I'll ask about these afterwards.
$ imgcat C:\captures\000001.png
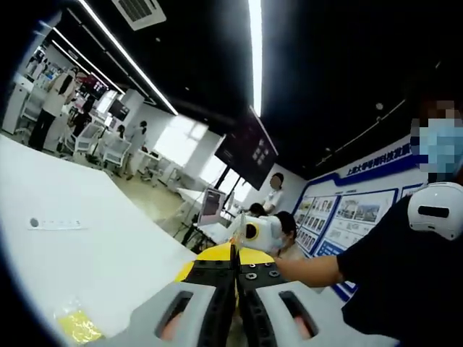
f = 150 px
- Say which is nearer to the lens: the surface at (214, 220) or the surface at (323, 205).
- the surface at (214, 220)
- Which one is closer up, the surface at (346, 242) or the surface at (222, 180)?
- the surface at (222, 180)
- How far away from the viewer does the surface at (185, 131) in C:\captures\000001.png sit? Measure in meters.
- about 5.24 metres
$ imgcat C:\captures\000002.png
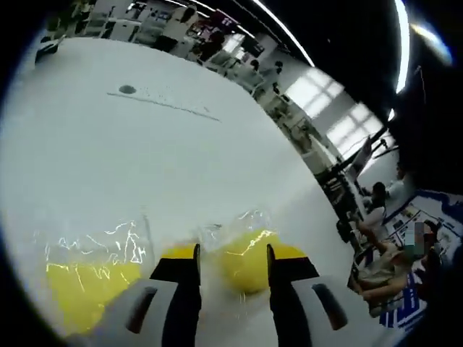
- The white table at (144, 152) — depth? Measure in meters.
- about 0.19 metres
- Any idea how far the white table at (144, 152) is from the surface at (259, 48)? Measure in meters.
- about 3.72 metres
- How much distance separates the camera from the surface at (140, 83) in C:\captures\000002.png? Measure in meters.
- about 0.27 metres
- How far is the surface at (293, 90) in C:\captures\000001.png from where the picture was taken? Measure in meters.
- about 2.06 metres
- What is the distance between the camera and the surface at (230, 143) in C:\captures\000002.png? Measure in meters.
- about 0.34 metres
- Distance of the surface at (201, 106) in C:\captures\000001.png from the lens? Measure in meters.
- about 4.21 metres
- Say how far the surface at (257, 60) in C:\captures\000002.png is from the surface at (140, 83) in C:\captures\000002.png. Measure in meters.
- about 3.12 metres
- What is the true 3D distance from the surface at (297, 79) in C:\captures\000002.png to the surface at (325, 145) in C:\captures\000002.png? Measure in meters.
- about 2.61 metres
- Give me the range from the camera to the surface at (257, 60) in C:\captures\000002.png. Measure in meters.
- about 2.48 metres
